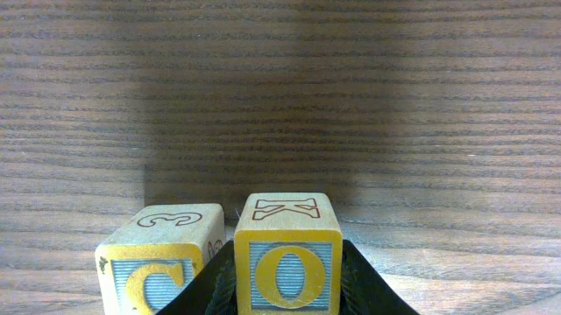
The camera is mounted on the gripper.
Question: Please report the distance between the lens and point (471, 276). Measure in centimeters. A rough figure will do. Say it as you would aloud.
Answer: eleven centimetres

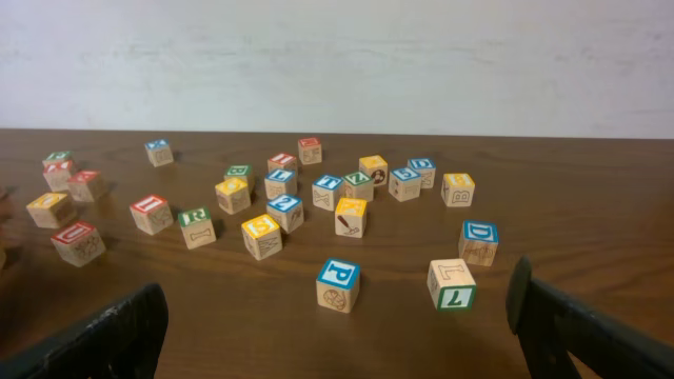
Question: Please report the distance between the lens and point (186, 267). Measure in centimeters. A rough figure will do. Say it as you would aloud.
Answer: thirty-four centimetres

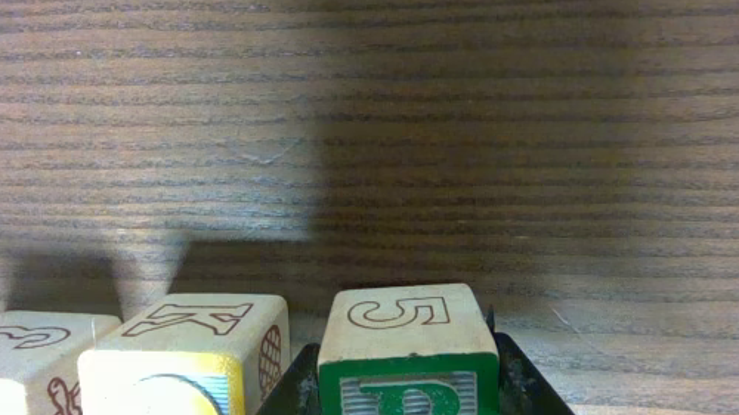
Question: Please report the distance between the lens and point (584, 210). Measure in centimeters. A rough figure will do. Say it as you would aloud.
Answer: ten centimetres

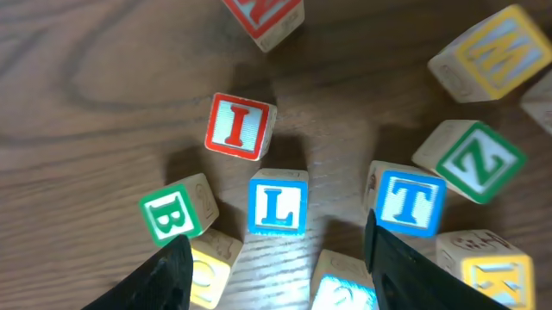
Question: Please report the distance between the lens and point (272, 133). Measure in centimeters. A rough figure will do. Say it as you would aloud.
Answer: seventeen centimetres

